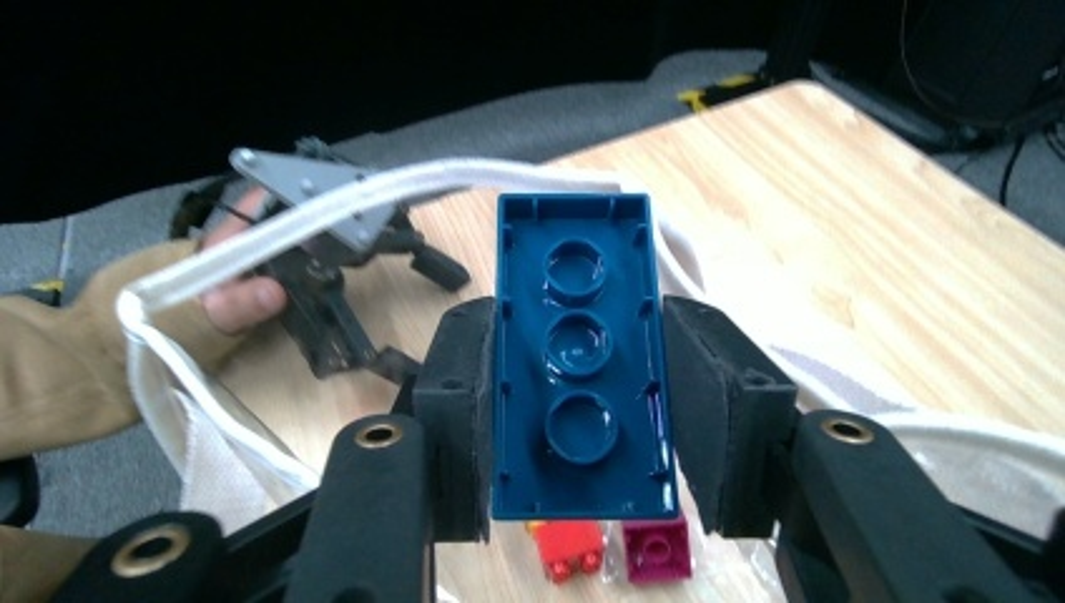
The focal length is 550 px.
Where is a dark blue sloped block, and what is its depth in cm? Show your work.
Position in the image: (578, 393)
Opposite edges: (585, 194), (585, 516)
Size in pixels = 516 - 194 = 322 px
Real size: about 5.2 cm
Distance from the camera = focal length * real size / size in pixels = 550 * 5.2 / 322 = 8.9 cm
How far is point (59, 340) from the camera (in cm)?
30.9
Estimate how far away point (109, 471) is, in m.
1.012
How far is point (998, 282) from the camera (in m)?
0.382
